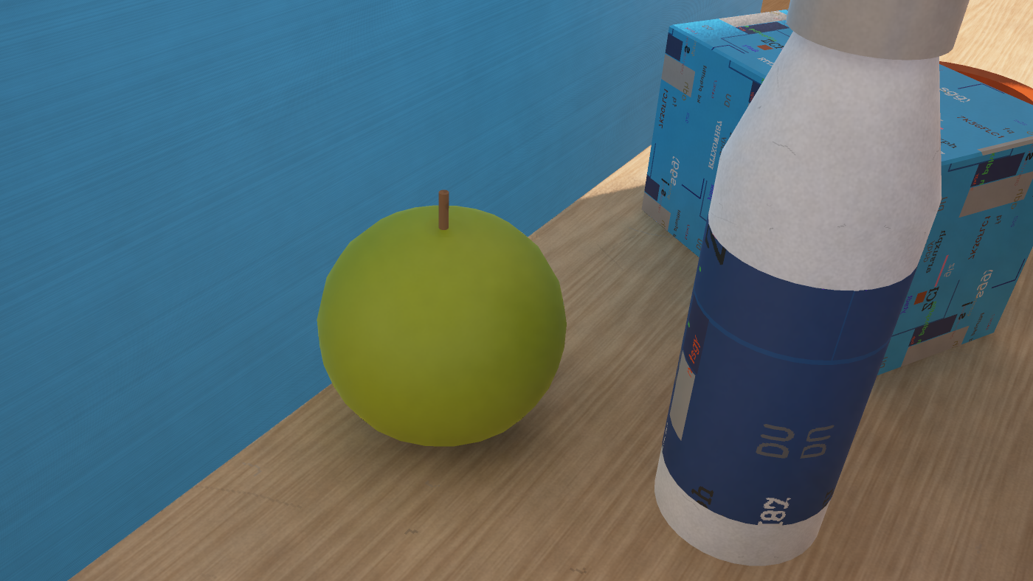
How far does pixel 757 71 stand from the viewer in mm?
285

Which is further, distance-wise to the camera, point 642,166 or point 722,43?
point 642,166

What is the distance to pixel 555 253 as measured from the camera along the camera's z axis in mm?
334

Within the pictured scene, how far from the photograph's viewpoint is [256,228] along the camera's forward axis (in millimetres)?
686

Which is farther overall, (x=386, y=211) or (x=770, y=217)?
(x=386, y=211)

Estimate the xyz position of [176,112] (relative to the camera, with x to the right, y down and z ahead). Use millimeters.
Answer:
(-222, -117, 586)

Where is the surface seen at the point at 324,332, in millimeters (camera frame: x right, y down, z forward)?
(-49, 11, 228)

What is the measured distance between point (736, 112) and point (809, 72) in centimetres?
13.8

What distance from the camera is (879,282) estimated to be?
17.4 cm

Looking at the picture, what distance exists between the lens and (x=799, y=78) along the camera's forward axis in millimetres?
164

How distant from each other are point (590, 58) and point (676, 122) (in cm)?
74.9

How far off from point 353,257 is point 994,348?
216mm

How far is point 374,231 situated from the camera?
0.23 m

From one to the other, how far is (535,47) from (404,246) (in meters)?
0.75

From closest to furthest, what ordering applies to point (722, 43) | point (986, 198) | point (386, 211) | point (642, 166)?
1. point (986, 198)
2. point (722, 43)
3. point (642, 166)
4. point (386, 211)

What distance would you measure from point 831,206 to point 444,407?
0.10 m

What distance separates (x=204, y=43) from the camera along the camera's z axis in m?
0.58

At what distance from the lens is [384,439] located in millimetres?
250

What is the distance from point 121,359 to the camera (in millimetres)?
622

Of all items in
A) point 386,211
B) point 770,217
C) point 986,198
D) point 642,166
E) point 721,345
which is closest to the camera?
point 770,217

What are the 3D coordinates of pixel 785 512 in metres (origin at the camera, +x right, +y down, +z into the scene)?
(0.063, 0.052, 0.210)

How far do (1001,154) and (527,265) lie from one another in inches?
5.40
